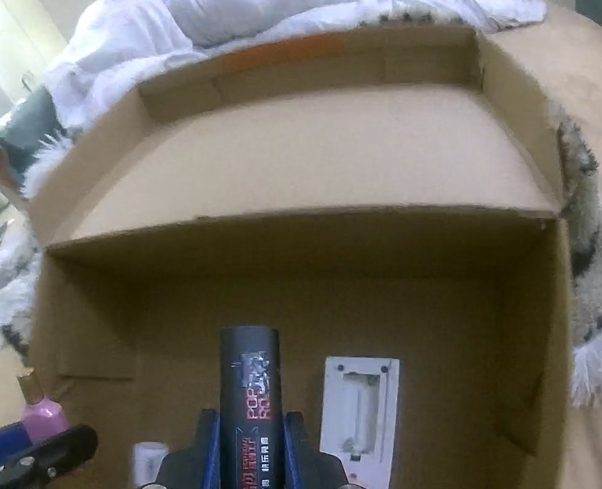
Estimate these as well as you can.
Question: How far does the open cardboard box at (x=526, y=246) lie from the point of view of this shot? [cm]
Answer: 16.0

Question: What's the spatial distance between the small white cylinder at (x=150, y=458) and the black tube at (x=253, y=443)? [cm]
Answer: 18.2

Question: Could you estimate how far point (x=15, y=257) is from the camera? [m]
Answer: 0.357

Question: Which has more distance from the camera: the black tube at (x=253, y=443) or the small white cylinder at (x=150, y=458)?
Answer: small white cylinder

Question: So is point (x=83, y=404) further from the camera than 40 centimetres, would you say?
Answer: no

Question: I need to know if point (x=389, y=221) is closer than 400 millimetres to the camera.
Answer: yes

